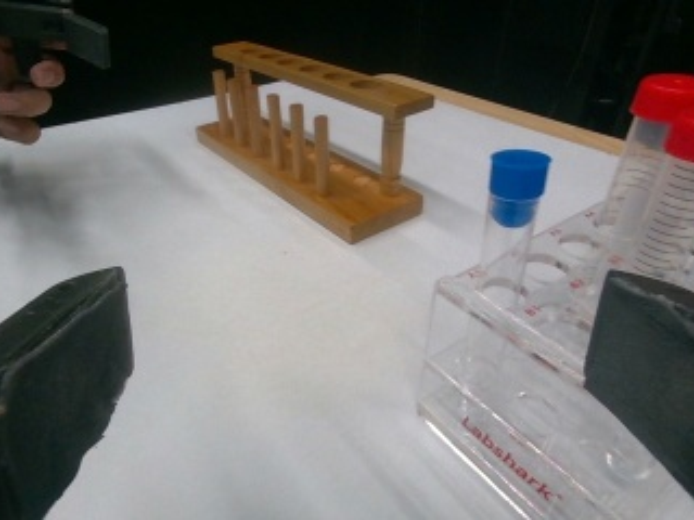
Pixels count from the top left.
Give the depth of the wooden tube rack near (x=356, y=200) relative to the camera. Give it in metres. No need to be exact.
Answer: The depth is 0.33 metres.
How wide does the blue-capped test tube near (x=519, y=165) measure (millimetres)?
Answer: About 14 millimetres, judging by the image.
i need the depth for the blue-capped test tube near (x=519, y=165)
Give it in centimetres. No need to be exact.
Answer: 13 centimetres from the camera.
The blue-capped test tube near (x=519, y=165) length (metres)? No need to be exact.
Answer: I make the blue-capped test tube near (x=519, y=165) about 0.05 metres.
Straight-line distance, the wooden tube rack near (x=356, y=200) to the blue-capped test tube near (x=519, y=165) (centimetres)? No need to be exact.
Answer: It comes to 20 centimetres.
